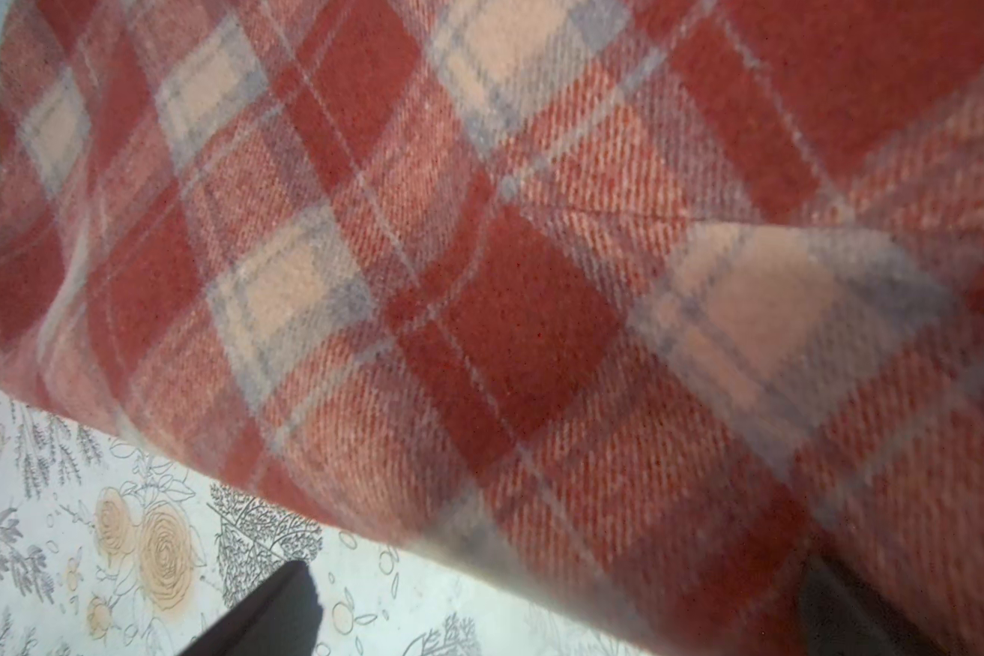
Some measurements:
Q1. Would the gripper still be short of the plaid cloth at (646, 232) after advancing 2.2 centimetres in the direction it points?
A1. yes

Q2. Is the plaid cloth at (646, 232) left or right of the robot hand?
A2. The answer is right.

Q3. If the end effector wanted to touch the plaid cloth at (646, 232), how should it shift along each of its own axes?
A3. Move the gripper 1.9 centimetres right, 5.3 centimetres up and 3.6 centimetres forward.

